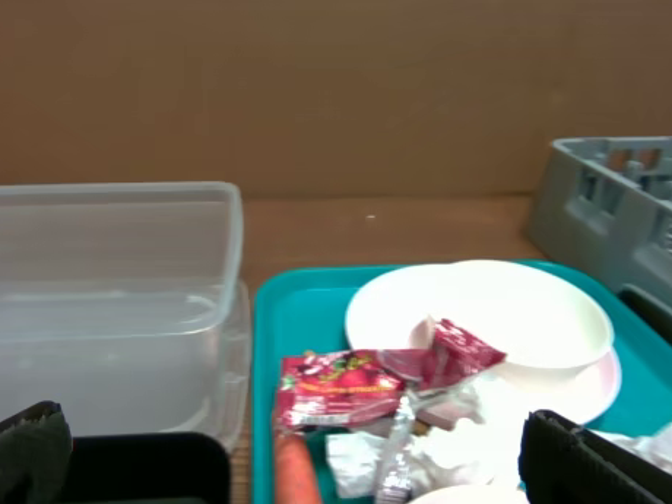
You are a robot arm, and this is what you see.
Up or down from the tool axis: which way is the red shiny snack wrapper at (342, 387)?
It's down.

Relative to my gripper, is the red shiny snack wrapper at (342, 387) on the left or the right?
Right, as far as I can tell.

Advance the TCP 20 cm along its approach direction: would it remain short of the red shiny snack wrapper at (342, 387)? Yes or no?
No.

